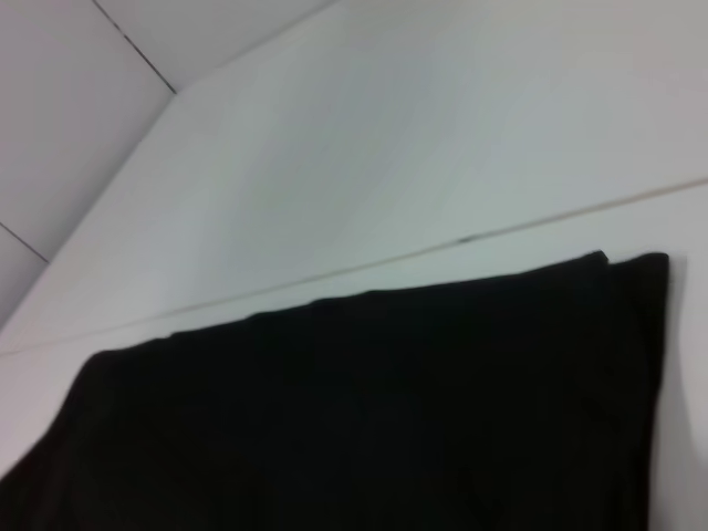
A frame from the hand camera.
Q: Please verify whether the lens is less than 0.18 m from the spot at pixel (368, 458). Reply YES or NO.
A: NO
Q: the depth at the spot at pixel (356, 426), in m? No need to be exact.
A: ~0.39 m
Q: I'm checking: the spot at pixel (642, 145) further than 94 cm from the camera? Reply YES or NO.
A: NO
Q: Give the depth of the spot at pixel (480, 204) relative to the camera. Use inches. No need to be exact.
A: ~18 in
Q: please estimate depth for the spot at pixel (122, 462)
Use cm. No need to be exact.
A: ~49 cm
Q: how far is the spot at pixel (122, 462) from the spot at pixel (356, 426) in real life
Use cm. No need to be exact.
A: ~21 cm
